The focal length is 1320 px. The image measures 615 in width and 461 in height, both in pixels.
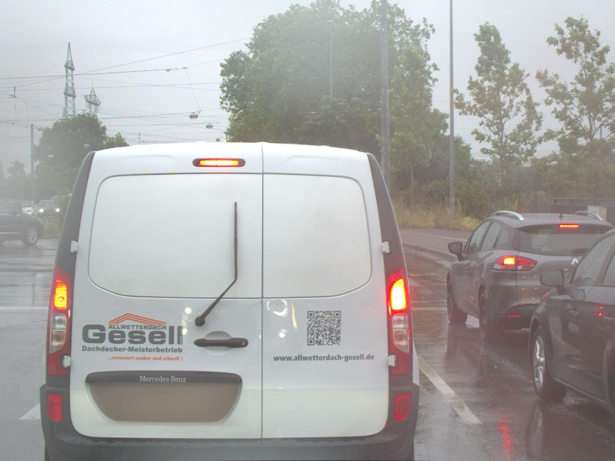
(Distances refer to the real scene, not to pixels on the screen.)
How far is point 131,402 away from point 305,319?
2.76ft

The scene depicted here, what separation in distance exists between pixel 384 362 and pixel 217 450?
82 centimetres

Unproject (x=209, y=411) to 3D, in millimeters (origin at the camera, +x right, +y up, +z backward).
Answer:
(-423, -778, -5714)

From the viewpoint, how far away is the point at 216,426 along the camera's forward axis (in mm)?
5721

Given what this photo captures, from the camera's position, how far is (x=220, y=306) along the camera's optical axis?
5762 millimetres

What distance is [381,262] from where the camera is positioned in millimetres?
5852

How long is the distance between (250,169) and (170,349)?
86 cm

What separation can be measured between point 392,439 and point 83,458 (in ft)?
4.40

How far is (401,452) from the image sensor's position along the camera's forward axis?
574cm

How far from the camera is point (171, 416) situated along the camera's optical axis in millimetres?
5777

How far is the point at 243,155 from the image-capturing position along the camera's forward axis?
5878 mm

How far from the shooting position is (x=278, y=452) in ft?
18.7

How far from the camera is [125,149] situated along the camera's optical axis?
580 cm

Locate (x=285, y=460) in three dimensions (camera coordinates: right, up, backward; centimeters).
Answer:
(-10, -99, -569)

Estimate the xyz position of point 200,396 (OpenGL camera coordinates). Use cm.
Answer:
(-47, -72, -577)

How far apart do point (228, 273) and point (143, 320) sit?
426 millimetres

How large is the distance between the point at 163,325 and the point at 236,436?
22.7 inches

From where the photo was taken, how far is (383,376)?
585 cm
